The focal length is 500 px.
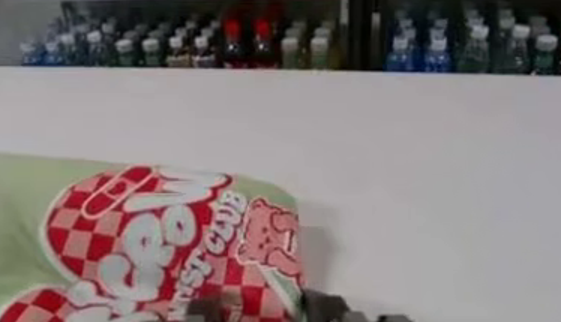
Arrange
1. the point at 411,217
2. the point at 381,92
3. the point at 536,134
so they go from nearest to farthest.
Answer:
the point at 411,217, the point at 536,134, the point at 381,92

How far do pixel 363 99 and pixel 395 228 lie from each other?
155mm

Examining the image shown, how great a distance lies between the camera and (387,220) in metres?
0.281

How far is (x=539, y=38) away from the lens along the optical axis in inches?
43.31

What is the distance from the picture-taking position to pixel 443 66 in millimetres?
1144

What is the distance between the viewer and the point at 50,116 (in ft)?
1.367

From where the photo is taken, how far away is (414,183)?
1.012 feet

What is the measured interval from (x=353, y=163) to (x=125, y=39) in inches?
45.28

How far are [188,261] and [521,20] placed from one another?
1235 millimetres

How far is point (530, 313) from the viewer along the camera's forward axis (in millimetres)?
222

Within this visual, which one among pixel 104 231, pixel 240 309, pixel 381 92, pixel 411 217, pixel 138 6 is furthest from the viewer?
pixel 138 6

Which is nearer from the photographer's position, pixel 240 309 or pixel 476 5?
pixel 240 309

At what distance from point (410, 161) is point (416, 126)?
1.79 inches

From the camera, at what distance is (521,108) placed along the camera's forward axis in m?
0.375

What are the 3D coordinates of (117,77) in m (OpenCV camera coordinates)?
(-0.155, -0.079, 0.474)

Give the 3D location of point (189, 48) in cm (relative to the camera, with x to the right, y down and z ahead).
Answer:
(-23.7, -28.9, 130.4)

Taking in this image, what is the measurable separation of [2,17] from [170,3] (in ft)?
1.528

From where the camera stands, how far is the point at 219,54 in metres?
1.277

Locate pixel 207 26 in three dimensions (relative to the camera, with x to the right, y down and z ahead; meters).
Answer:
(-0.203, -0.371, 1.402)

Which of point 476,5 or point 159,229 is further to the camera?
point 476,5

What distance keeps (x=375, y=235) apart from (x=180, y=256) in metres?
0.106

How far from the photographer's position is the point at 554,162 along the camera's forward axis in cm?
31.7
